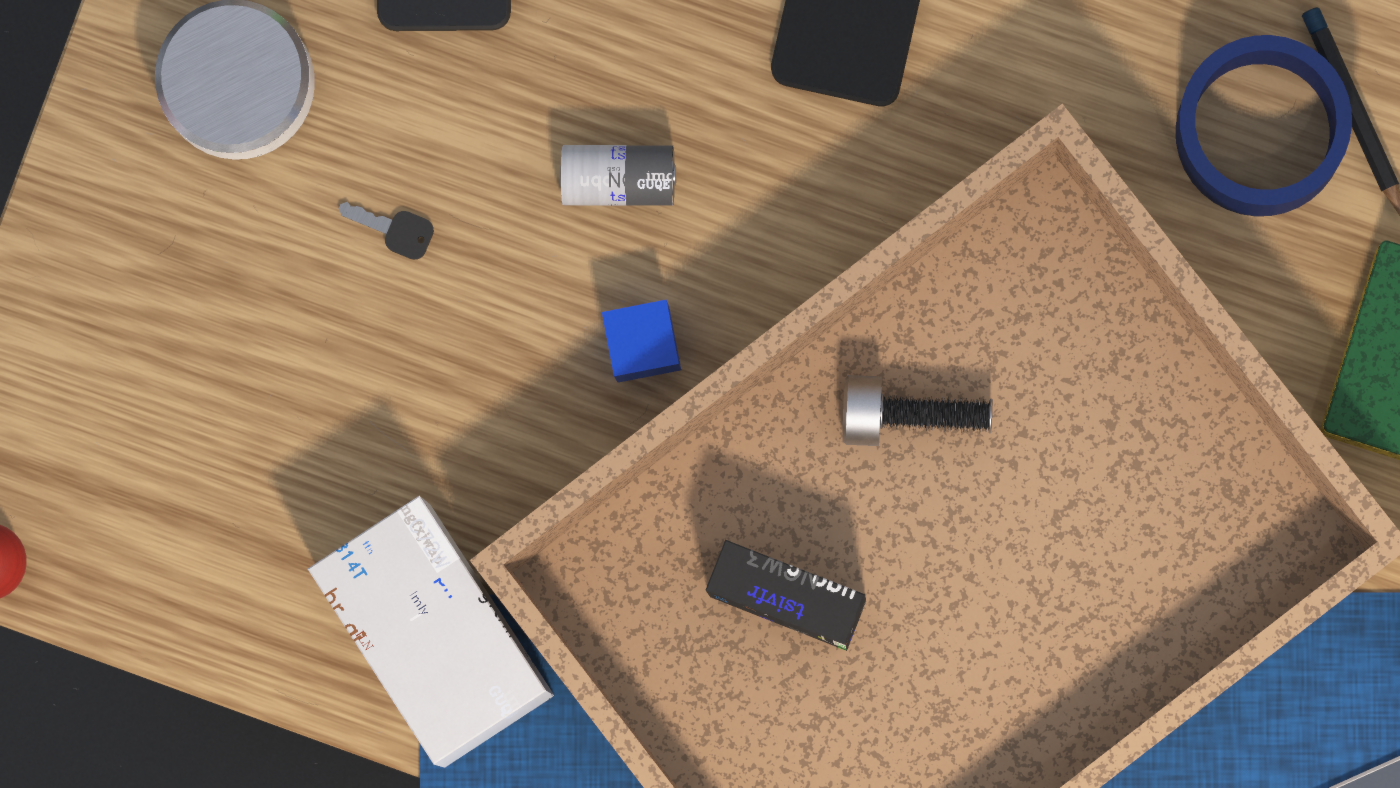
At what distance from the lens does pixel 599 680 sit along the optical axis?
292.1 cm

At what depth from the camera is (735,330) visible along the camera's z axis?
2.942 meters

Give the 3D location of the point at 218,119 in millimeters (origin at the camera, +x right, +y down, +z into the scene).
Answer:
(-263, -150, 2929)

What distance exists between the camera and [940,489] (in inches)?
115.09

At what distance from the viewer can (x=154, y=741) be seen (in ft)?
11.708

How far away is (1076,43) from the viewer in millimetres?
2949

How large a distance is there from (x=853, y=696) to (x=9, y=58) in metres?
0.973

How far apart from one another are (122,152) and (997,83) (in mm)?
485

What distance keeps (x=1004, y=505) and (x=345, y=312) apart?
1.239ft

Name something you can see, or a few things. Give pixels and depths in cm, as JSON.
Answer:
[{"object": "box", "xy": [430, 632], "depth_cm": 286.1}, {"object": "can", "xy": [234, 79], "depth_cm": 293.1}]

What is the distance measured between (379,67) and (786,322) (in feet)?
0.930

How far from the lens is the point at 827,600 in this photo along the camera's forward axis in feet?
9.354

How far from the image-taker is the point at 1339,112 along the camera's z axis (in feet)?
9.487

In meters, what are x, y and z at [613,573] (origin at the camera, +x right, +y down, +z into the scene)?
(-0.047, 0.098, 2.926)

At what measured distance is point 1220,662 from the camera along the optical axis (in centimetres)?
290.8
